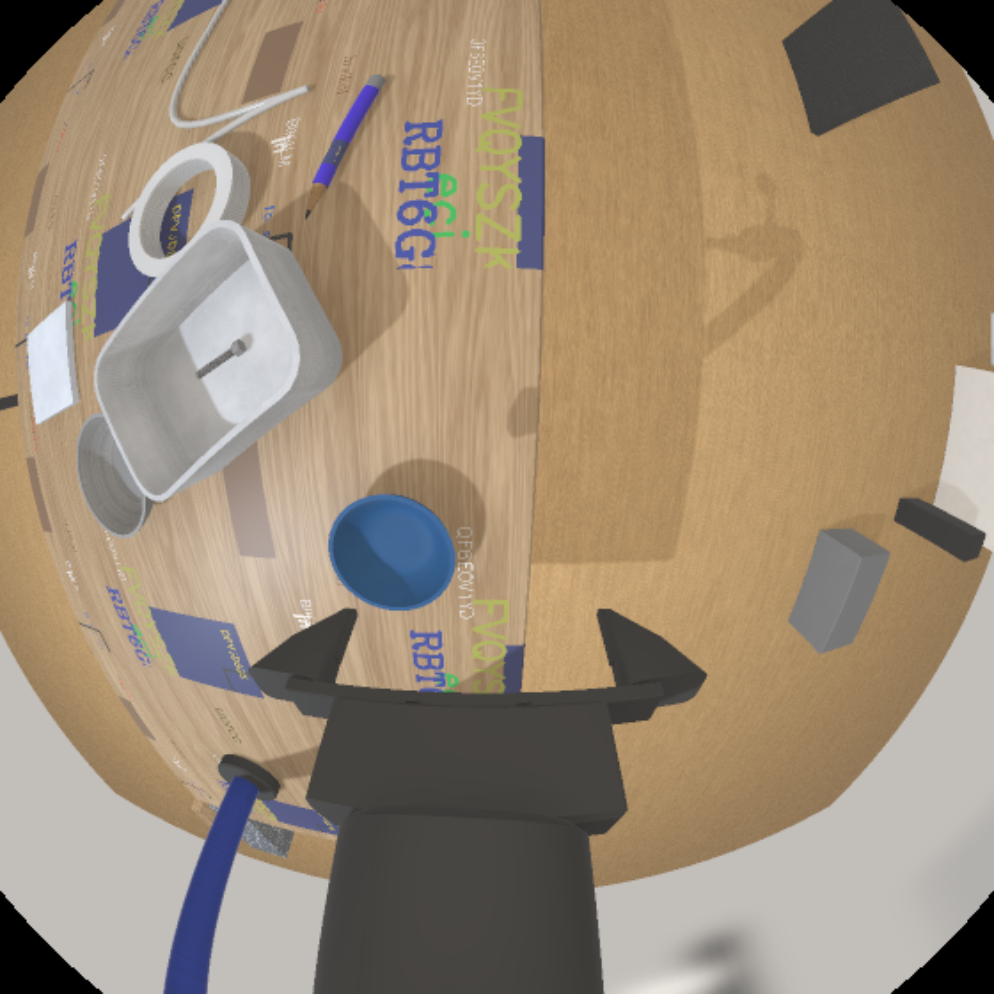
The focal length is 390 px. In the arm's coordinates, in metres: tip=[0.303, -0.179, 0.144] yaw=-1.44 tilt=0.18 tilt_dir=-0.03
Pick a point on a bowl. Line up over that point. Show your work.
Bowl: at (391, 552)
Where the gripper would land: (478, 518)
Offset right in the picture: about -0.058 m
Offset up in the picture: about -0.023 m
Picture right, in the arm's axes = (cos(yaw), sin(yaw)) = (cos(-1.44), sin(-1.44)) = (0.130, -0.991)
Picture up, in the arm's axes = (-sin(yaw), cos(yaw)) = (0.991, 0.130)
Move = offset right * picture right + offset up * picture up = -0.058 * (0.130, -0.991) + (-0.023) * (0.991, 0.130) = (-0.030, 0.054) m
New position = tip + move = (0.303, -0.179) + (-0.030, 0.054) = (0.273, -0.125) m
Distance to move = sqrt((-0.030)^2 + 0.054^2) = 0.062 m
Lined up to begin with (within 0.02 m)? 0.062 >= 0.02, so no
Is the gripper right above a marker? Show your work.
Marker: at (343, 139)
Where the gripper would land: (478, 518)
Offset right in the picture: about -0.081 m
Offset up in the picture: about 0.252 m
Picture right, in the arm's axes = (cos(yaw), sin(yaw)) = (cos(-1.44), sin(-1.44)) = (0.130, -0.991)
Picture up, in the arm's axes = (-sin(yaw), cos(yaw)) = (0.991, 0.130)
Move = offset right * picture right + offset up * picture up = -0.081 * (0.130, -0.991) + 0.252 * (0.991, 0.130) = (0.239, 0.113) m
New position = tip + move = (0.303, -0.179) + (0.239, 0.113) = (0.542, -0.066) m
Distance to move = sqrt(0.239^2 + 0.113^2) = 0.264 m
Lined up (within 0.02 m)? 0.264 >= 0.02, so no
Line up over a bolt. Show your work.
Bolt: at (220, 359)
Where the gripper would land: (478, 518)
Offset right in the picture: about -0.165 m
Offset up in the picture: about 0.115 m
Picture right, in the arm's axes = (cos(yaw), sin(yaw)) = (cos(-1.44), sin(-1.44)) = (0.130, -0.991)
Picture up, in the arm's axes = (-sin(yaw), cos(yaw)) = (0.991, 0.130)
Move = offset right * picture right + offset up * picture up = -0.165 * (0.130, -0.991) + 0.115 * (0.991, 0.130) = (0.093, 0.178) m
New position = tip + move = (0.303, -0.179) + (0.093, 0.178) = (0.396, -0.001) m
Distance to move = sqrt(0.093^2 + 0.178^2) = 0.201 m
Lined up to begin with (within 0.02 m)? 0.201 >= 0.02, so no
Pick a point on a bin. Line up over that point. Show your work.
Bin: at (194, 336)
Where the gripper would land: (478, 518)
Offset right in the picture: about -0.196 m
Offset up in the picture: about 0.136 m
Picture right, in the arm's axes = (cos(yaw), sin(yaw)) = (cos(-1.44), sin(-1.44)) = (0.130, -0.991)
Picture up, in the arm's axes = (-sin(yaw), cos(yaw)) = (0.991, 0.130)
Move = offset right * picture right + offset up * picture up = -0.196 * (0.130, -0.991) + 0.136 * (0.991, 0.130) = (0.109, 0.212) m
New position = tip + move = (0.303, -0.179) + (0.109, 0.212) = (0.412, 0.033) m
Distance to move = sqrt(0.109^2 + 0.212^2) = 0.238 m
Lined up to begin with (within 0.02 m)? 0.238 >= 0.02, so no
